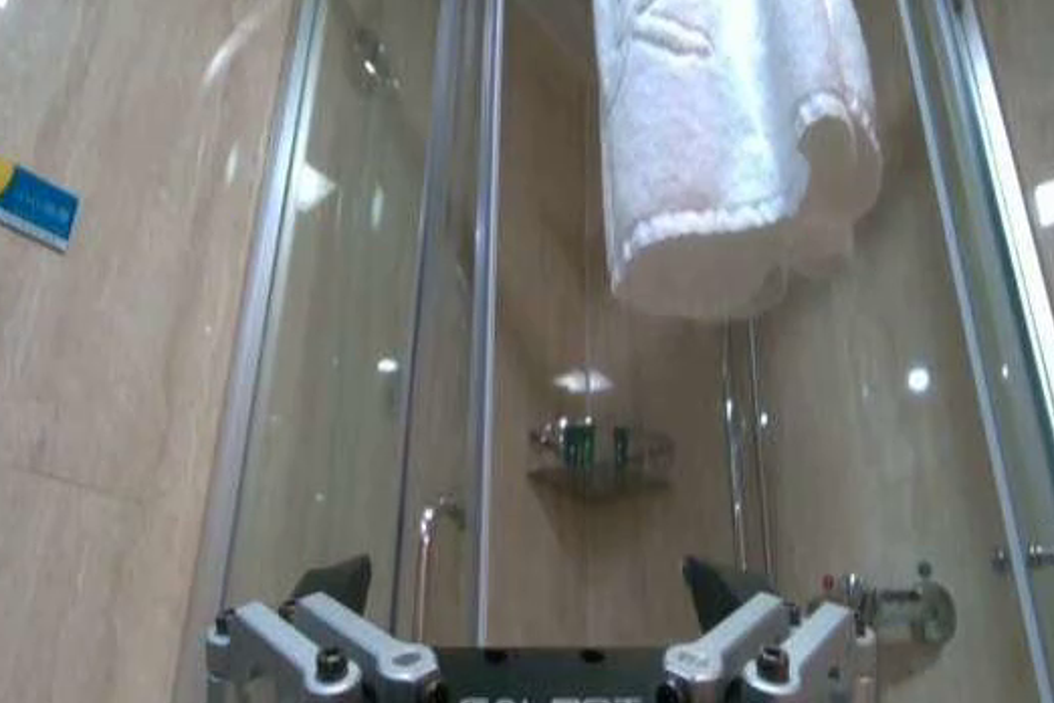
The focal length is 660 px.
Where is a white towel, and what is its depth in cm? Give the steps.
Position in the image: (738, 99)
Opposite edges: (602, 93), (869, 79)
Apparent size = √((869 - 602)² + (93 - 79)²) = 267 px
Physical size ≈ 20.1 cm
Depth = focal length · physical size / apparent size = 660 · 20.1 / 267 = 49.7 cm
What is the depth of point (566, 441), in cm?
138.1
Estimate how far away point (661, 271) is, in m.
0.517
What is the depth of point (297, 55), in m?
1.093
